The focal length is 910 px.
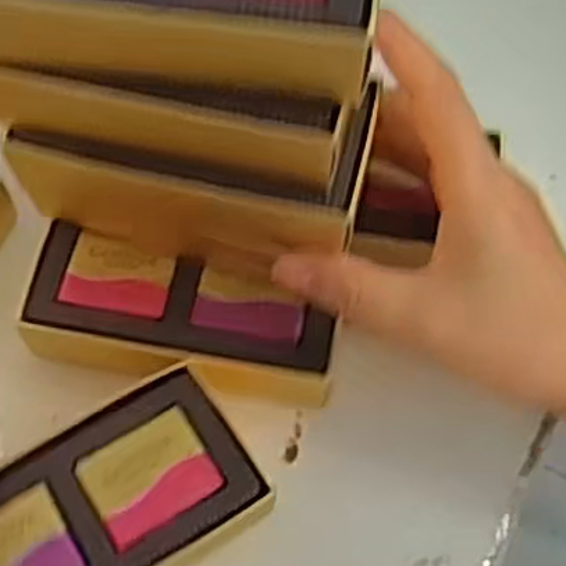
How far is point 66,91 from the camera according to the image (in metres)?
0.255

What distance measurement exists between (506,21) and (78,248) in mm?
234

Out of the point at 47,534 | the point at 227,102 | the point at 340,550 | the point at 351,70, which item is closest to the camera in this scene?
the point at 351,70

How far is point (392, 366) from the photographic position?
1.144ft

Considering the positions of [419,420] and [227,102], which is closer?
[227,102]

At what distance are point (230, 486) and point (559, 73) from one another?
24.6cm

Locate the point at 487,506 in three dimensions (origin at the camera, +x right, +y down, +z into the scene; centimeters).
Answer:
(7.1, 7.8, 33.1)

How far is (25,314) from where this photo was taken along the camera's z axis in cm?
32.4

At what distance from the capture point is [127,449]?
1.003 ft

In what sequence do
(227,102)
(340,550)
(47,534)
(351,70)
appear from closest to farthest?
1. (351,70)
2. (227,102)
3. (47,534)
4. (340,550)

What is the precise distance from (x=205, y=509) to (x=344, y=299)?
0.270ft

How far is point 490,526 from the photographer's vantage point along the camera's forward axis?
328mm

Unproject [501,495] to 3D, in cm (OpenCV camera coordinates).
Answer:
(7.7, 7.5, 33.3)

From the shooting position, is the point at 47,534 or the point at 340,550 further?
the point at 340,550

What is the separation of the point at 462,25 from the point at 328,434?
0.691ft

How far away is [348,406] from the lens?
344 millimetres

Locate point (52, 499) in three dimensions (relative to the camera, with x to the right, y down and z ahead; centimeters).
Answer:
(-7.5, 7.1, 29.7)

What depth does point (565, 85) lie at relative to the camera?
416 mm

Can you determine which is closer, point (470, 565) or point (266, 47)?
point (266, 47)

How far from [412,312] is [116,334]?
0.353 feet

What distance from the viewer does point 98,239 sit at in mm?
340

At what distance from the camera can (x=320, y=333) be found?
32.4 cm

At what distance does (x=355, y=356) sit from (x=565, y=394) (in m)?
0.085
